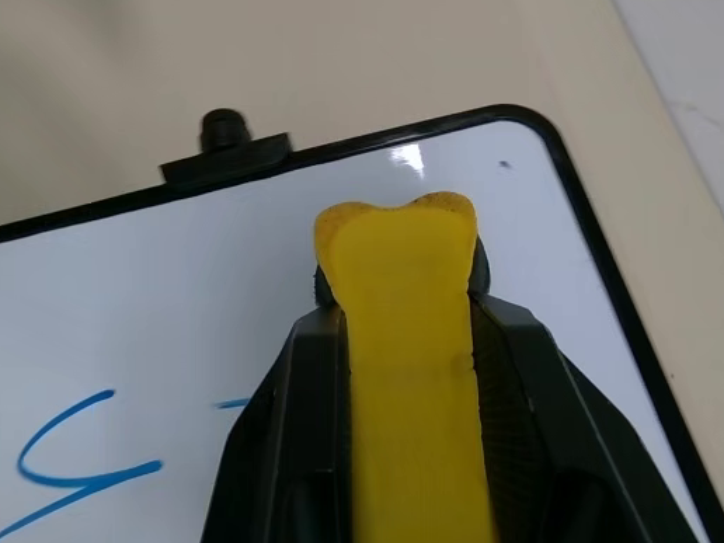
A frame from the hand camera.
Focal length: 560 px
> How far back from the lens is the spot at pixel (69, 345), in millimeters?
That's 127 millimeters.
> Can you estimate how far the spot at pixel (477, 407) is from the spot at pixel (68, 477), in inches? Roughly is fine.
About 4 inches, straight-line.
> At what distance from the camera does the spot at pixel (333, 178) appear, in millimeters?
Around 135 millimeters.
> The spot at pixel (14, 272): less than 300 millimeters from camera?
Yes
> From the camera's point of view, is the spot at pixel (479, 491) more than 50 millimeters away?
Yes
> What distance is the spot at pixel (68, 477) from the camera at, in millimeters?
It's roughly 118 millimeters from the lens.
